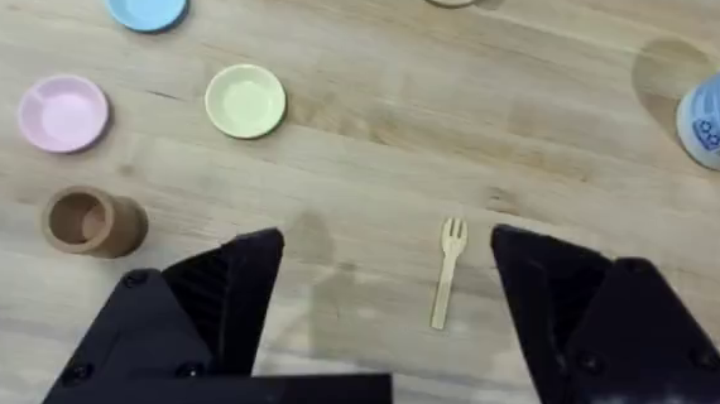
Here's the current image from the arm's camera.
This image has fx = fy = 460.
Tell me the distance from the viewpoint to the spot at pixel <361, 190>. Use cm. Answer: Estimated at 47.8 centimeters.
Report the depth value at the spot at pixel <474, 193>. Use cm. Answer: It's roughly 48.6 centimeters from the lens.
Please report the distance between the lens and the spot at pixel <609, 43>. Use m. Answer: It's 0.536 meters away.
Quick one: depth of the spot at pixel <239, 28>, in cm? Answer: The camera is 50.3 centimeters from the spot at pixel <239, 28>.
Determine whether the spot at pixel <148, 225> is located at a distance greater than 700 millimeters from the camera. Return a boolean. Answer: False
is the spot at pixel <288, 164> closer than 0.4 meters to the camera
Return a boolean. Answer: False
